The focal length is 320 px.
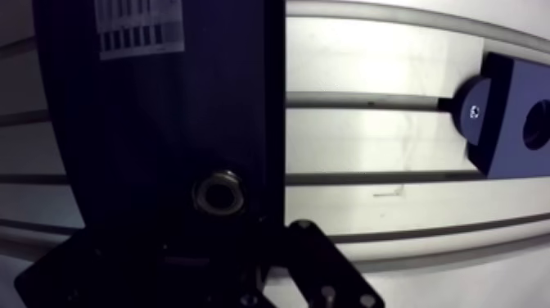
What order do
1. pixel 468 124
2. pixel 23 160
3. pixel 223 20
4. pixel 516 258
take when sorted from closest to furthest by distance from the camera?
pixel 223 20, pixel 468 124, pixel 23 160, pixel 516 258

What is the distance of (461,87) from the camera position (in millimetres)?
160

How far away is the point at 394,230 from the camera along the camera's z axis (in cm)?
21.0

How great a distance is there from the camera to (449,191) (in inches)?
7.69

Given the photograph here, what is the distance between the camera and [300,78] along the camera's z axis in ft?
0.528

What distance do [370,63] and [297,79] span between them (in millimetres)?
41

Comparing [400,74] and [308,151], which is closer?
[400,74]

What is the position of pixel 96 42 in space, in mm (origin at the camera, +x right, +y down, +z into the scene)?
(-95, -65, 142)

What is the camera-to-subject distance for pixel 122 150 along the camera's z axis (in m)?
0.173

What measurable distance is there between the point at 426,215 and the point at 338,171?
0.080 m

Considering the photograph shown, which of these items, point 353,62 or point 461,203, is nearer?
point 353,62

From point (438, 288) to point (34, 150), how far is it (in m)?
0.342

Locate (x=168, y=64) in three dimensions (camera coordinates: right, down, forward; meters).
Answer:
(-0.054, -0.051, 0.151)

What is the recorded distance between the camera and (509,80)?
0.440ft

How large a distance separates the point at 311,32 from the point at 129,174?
0.441 feet

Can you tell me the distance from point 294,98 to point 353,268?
0.101 meters

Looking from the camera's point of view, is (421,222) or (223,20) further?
(421,222)

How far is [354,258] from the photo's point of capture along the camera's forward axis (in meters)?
0.225

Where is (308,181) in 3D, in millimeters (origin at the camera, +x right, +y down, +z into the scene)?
(23, 12, 195)

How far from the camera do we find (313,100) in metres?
0.172

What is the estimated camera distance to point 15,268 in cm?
22.6

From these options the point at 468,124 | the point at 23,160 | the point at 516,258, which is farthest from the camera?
the point at 516,258

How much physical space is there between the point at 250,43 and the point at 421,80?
0.317ft
